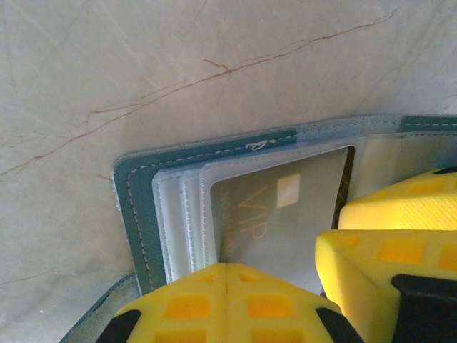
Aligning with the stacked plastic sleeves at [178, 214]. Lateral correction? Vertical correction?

1.4cm to the left and 2.6cm up

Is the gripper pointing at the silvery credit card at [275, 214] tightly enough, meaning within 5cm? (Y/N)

Y

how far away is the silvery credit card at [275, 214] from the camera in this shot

roughly 9.4cm

